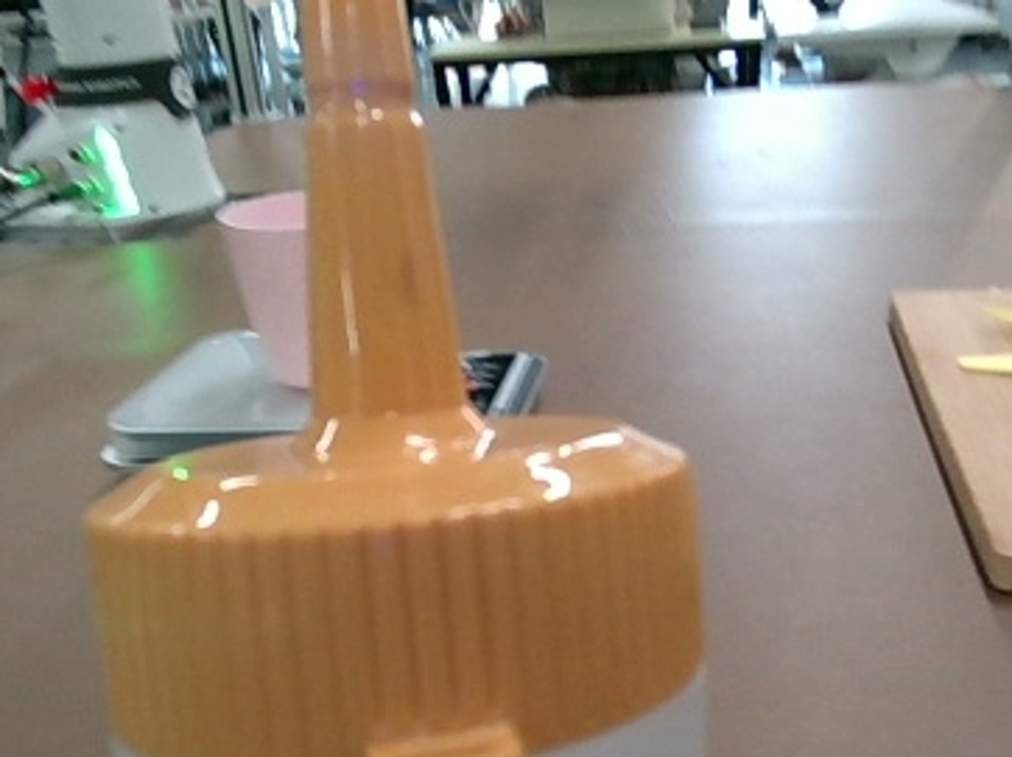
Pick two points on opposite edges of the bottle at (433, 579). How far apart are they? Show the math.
Physical size ~ 4.9 cm
Opposite edges: (92, 591), (696, 570)
Size in pixels = sqrt((696 - 92)**2 + (591 - 570)**2) = 604 px
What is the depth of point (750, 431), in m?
0.553
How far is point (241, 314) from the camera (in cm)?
78.4
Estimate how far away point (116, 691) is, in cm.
8.6
